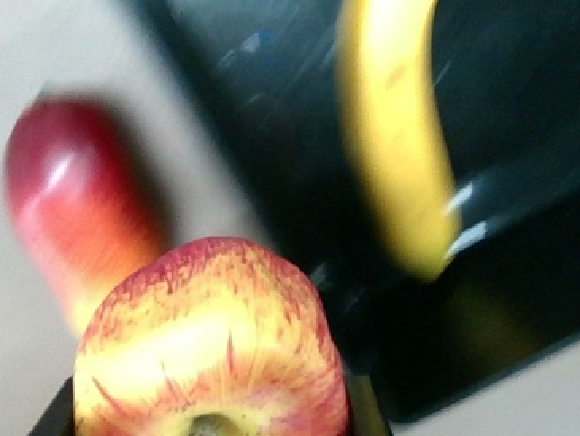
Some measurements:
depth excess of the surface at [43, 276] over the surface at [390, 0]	6.9cm
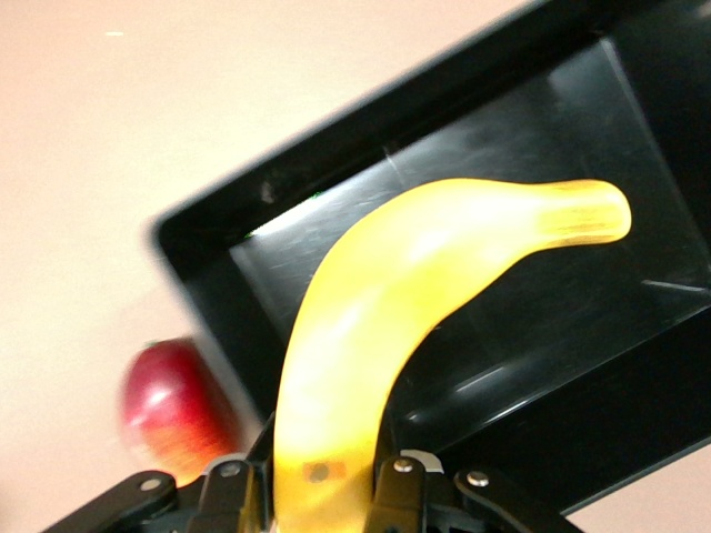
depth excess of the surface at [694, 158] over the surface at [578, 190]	16.7cm
